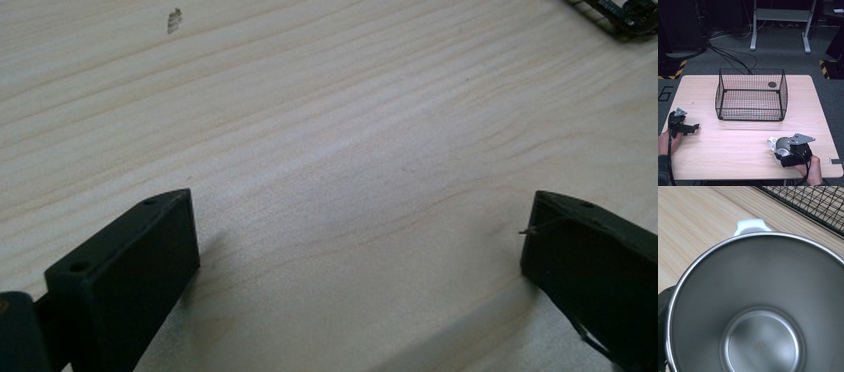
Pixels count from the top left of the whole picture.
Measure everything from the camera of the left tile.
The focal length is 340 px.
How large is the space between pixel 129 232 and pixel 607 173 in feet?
0.443

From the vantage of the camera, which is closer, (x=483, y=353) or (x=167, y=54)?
(x=483, y=353)

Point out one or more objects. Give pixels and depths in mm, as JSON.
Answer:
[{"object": "table", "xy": [326, 139], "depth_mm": 115}]

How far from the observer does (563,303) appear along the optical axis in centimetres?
7.3

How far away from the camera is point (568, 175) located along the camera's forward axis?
0.107 meters

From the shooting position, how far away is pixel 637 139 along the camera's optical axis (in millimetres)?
111

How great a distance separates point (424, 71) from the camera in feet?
0.424

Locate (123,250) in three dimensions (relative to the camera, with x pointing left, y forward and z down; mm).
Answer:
(38, 61, 12)

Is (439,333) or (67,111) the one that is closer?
(439,333)

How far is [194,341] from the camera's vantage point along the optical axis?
0.283ft

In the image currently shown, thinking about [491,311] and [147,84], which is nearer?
[491,311]

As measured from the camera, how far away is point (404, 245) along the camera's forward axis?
0.098 m

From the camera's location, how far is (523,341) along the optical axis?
8.6 cm

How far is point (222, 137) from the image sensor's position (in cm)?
11.6

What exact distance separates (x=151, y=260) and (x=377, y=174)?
0.226 ft

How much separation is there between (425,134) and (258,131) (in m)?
0.058

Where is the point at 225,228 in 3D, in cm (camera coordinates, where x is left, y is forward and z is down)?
(3.1, 10.2, 1.3)
